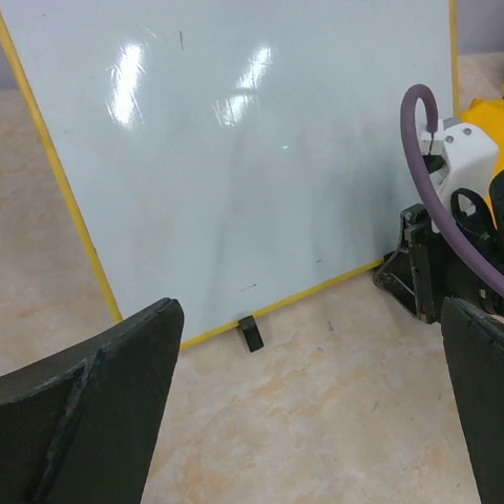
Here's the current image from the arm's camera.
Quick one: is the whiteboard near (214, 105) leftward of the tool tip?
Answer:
yes
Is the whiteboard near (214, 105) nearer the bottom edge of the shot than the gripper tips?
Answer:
No.
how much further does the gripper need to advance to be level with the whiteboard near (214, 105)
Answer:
8 in.
